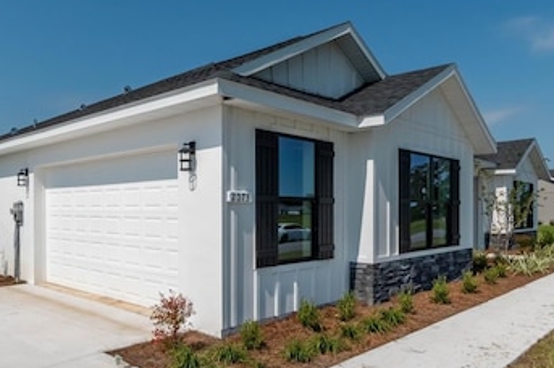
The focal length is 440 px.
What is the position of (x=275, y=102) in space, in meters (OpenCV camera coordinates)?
(-0.05, -1.09, 5.91)

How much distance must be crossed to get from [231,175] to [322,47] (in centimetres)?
390

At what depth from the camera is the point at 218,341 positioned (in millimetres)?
5601

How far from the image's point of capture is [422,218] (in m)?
9.22

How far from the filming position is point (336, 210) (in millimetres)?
7553

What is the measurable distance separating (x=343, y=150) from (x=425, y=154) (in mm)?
2443

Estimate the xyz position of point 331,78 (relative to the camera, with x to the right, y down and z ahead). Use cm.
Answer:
(103, -207, 875)

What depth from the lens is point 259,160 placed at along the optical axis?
6187 mm

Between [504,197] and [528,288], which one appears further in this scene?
[504,197]

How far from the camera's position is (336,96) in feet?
29.1

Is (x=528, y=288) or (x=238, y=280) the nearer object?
(x=238, y=280)

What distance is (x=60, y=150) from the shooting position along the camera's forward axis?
8.64 metres

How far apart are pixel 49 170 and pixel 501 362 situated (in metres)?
8.91

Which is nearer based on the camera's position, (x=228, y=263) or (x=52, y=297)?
(x=228, y=263)

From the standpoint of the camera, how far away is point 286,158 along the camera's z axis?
6.69 m

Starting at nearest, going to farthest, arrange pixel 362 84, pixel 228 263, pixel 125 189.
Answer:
pixel 228 263
pixel 125 189
pixel 362 84

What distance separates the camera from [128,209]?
7402 millimetres

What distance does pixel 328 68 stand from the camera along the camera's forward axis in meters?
8.65

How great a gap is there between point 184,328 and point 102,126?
141 inches

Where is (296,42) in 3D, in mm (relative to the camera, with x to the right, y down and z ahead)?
(300, -2461, 7738)

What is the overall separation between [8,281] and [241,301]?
6862mm

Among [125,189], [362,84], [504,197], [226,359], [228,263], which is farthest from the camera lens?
[504,197]

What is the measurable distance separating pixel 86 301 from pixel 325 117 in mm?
5360
